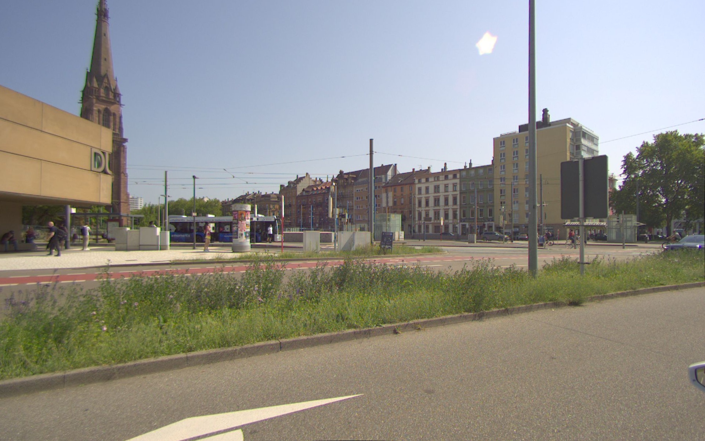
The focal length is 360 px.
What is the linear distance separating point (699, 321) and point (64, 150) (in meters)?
26.5

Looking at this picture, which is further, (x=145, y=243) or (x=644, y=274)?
(x=145, y=243)

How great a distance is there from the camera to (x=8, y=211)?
20916mm

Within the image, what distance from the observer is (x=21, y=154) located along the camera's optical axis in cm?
1761

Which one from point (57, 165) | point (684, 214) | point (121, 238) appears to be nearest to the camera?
point (57, 165)

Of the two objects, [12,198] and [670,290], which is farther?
[12,198]

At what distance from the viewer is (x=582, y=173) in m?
9.88

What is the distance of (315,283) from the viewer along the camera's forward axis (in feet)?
23.5

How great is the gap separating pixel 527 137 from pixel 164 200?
3589 centimetres

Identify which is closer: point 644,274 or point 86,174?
point 644,274

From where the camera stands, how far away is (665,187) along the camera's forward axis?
65.7 m

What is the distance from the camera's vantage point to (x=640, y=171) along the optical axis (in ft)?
232

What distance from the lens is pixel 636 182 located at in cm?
7040

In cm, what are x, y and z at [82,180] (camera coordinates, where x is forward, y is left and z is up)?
(2138, 1610, 244)

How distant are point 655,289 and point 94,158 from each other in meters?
27.9

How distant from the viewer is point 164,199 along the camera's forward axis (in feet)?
119

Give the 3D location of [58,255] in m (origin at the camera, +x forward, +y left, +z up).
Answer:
(18.05, 14.81, -1.54)

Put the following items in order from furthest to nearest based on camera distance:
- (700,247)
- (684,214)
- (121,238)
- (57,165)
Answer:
(684,214), (121,238), (57,165), (700,247)

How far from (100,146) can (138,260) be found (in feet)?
38.5

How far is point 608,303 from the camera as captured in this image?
697 centimetres

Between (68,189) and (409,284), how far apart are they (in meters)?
22.1

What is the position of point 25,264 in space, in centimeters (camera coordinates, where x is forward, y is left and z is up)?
(1412, 1287, -155)

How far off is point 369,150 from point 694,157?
67.7 metres
